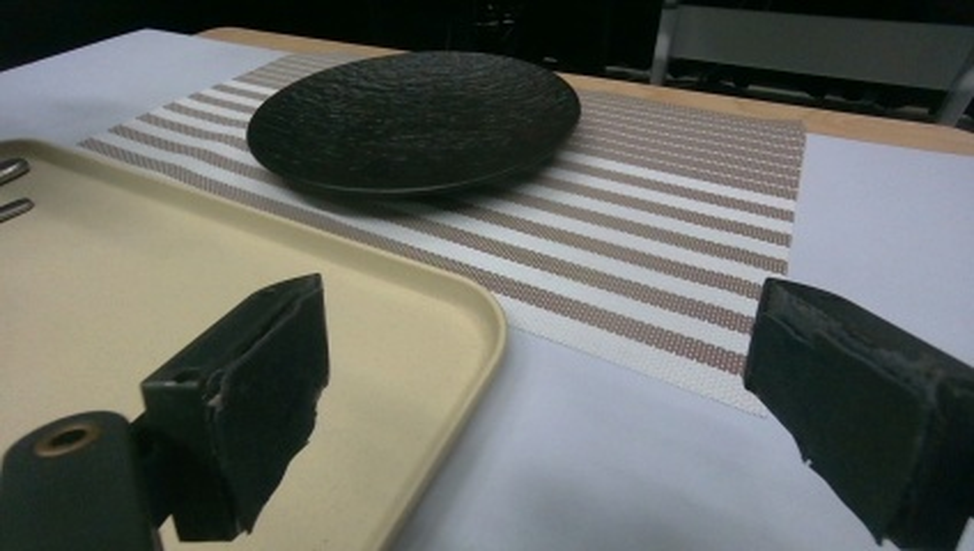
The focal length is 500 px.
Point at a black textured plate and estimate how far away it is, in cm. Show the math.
Location: (414, 115)
Endpoints: (249, 122), (577, 122)
Span in pixels = 577 - 249 = 328 px
Actual span ≈ 20.3 cm
Distance from the camera = focal length * actual span / span in pixels = 500 * 20.3 / 328 = 30.9 cm
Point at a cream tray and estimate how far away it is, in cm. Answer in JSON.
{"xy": [113, 285], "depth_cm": 23.0}
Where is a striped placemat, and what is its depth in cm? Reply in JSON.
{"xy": [676, 230], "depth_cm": 25.2}
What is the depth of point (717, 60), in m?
1.483
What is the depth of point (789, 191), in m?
0.275
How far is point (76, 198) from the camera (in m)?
0.287
